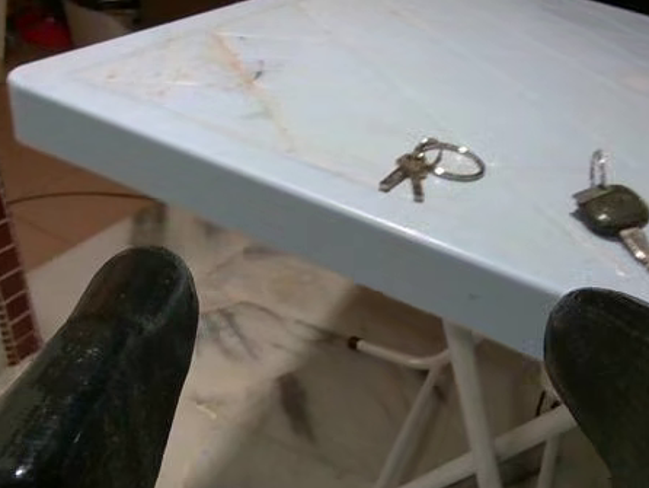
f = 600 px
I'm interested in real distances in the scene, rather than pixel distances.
A straight line from point (313,174) to point (316,429) would be 80.2 cm long.
The depth at point (446,72) is 50.9 cm.
The direct distance between point (494,8) and point (144,99) works out to 53.8 cm.
From where the picture was taken, point (550,21) is about 74.6 cm away.
Point (626,229) lies at a distance from point (446,72) of about 24.9 cm.
The range from the camera to point (144,99) is 37.9 cm.
